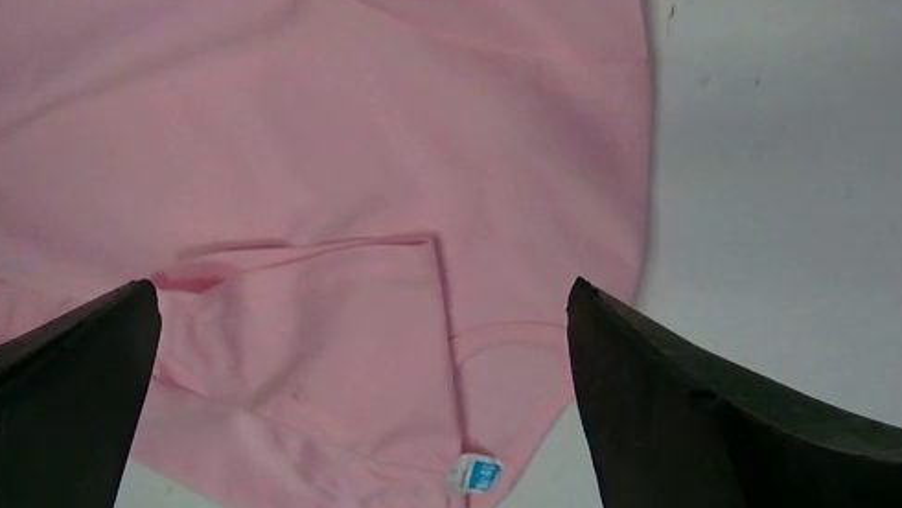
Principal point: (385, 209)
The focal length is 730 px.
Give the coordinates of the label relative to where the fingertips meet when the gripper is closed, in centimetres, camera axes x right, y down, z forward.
(5.3, 12.4, 23.3)
